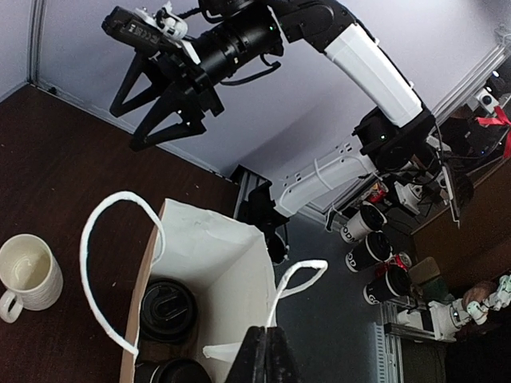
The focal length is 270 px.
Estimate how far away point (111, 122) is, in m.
0.607
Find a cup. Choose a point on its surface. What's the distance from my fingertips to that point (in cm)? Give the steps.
Where the fingertips would meet: at (265, 338), depth ≈ 9.3 cm
Cup: at (370, 219), depth ≈ 73.9 cm
Ahead = object depth - fingertip depth = 73.9 - 9.3 = 64.6 cm
Right of the fingertips ≈ 31.1 cm
Down from the fingertips ≈ 0.6 cm
Distance = sqrt(ahead^2 + right^2 + down^2) = sqrt(64.6^2 + 31.1^2 + 0.6^2) = 71.7 cm
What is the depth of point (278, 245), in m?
0.641
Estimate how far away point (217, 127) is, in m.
0.661
